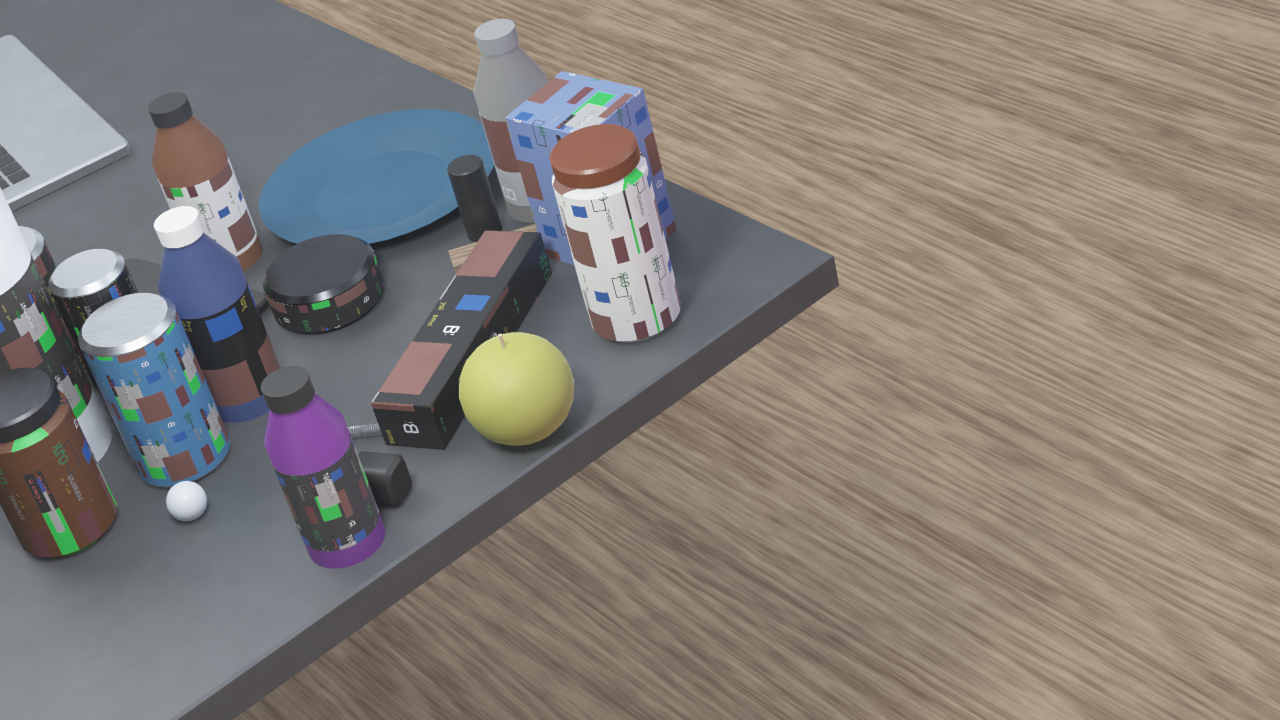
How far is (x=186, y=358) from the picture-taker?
4.653 feet

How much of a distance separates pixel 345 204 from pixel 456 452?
0.35 meters

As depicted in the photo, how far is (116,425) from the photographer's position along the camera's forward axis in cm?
144.0

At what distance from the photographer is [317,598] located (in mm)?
1337

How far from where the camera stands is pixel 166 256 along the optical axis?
1440 millimetres

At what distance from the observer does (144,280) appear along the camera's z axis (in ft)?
5.45

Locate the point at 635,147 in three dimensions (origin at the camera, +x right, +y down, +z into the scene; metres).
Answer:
(-0.003, -0.139, 1.408)

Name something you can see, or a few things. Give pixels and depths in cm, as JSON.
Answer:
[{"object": "plate", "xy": [372, 176], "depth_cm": 172.3}, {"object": "bottle", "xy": [319, 472], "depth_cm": 130.9}]

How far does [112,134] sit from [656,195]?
0.56 metres

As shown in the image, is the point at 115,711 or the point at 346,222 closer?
the point at 115,711

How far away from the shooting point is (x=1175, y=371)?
2359 mm

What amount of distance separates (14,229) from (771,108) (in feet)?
5.55

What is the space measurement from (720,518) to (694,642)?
18.5 centimetres

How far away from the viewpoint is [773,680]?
6.947ft

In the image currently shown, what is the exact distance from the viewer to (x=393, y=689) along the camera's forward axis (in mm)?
2218

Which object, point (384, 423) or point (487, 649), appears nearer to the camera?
point (384, 423)

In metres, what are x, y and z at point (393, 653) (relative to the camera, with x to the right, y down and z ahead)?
(-0.259, 0.309, 2.261)

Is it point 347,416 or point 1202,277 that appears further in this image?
point 1202,277
